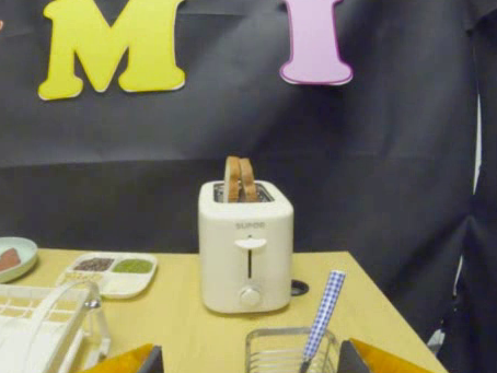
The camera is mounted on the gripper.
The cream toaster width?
Around 12.2 centimeters, I'd say.

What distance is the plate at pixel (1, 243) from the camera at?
65.2 centimeters.

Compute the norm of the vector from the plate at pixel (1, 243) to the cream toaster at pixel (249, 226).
Somewhere around 60.6 centimeters.

